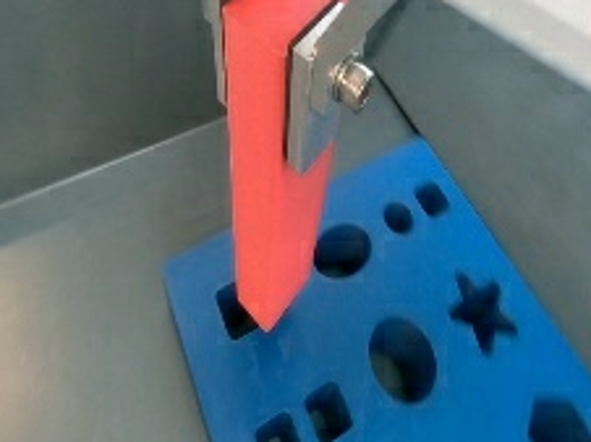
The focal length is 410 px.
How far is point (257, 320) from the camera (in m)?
0.227
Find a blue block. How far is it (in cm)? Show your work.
Location: (417, 380)
Edge pixels: (208, 425), (551, 321)
Span in pixels = √((551 - 208)² + (425 - 321)²) = 358 px
Physical span ≈ 23.4 cm
Depth = focal length × physical span / span in pixels = 410 × 23.4 / 358 = 26.8 cm
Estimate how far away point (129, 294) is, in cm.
32.1
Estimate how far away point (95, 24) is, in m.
0.319
